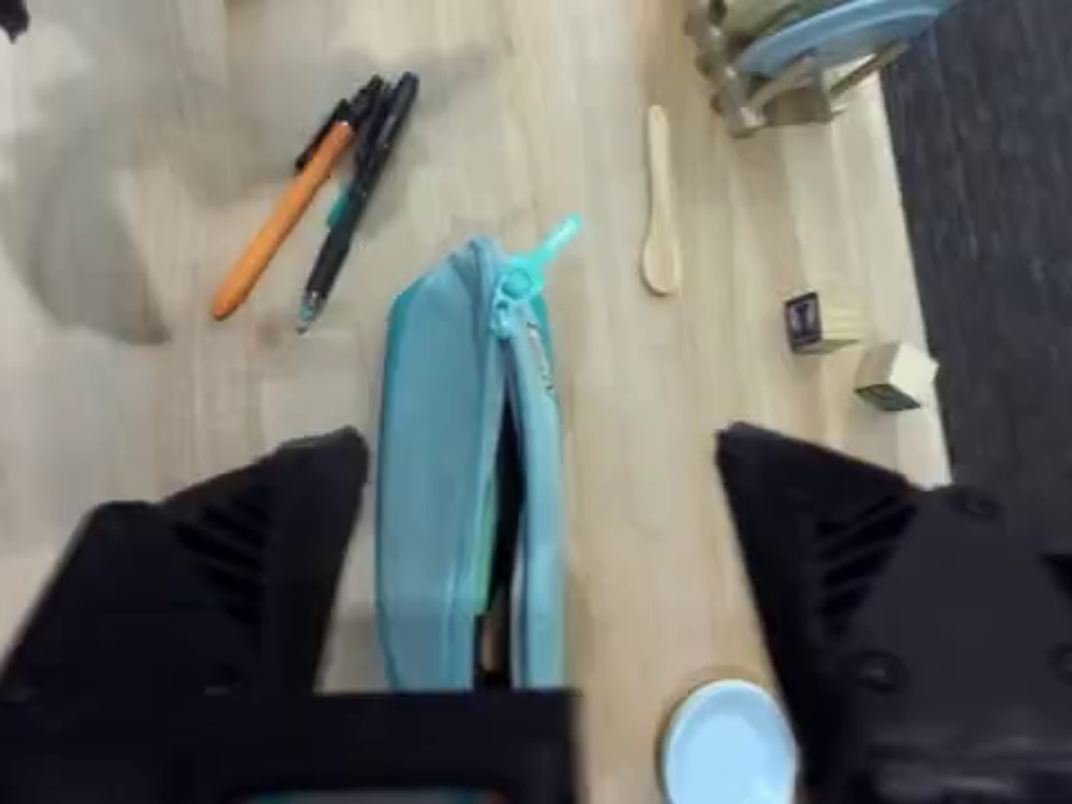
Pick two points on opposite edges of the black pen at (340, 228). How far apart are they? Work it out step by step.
Actual size ≈ 14.4 cm
Edges: (297, 327), (409, 72)
Apparent size = √((409 - 297)² + (327 - 72)²) = 279 px
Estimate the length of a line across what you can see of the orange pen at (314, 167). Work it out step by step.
Actual size ≈ 14.6 cm
Edges: (213, 314), (377, 77)
Apparent size = √((377 - 213)² + (314 - 77)²) = 288 px
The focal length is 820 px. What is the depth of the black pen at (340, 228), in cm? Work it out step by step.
Depth = focal length · actual size / apparent size = 820 · 14.4 / 279 = 42.3 cm
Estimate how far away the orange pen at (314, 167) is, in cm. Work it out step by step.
Depth = focal length · actual size / apparent size = 820 · 14.6 / 288 = 41.6 cm
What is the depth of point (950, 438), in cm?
165.2
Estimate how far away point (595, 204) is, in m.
0.453
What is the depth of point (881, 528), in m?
0.144
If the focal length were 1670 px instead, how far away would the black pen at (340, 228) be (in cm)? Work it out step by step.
Depth = focal length · actual size / apparent size = 1670 · 14.4 / 279 = 86.2 cm
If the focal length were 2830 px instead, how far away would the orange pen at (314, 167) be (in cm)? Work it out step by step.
Depth = focal length · actual size / apparent size = 2830 · 14.6 / 288 = 143.5 cm
